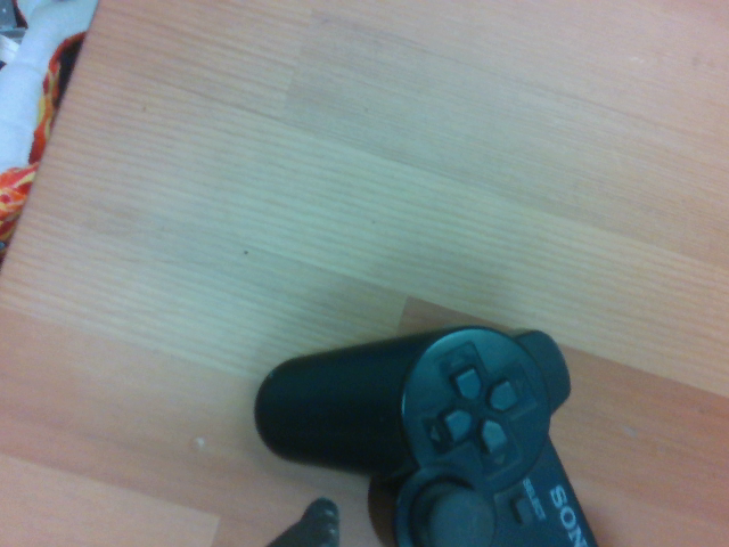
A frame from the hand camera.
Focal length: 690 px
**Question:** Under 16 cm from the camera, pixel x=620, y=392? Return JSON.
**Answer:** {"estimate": false}

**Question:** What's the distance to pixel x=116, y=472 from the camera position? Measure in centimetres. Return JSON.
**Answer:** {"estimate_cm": 24.2}

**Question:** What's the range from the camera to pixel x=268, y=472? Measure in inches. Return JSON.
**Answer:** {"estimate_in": 9.8}

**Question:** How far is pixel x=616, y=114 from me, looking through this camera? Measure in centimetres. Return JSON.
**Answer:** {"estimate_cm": 27.1}

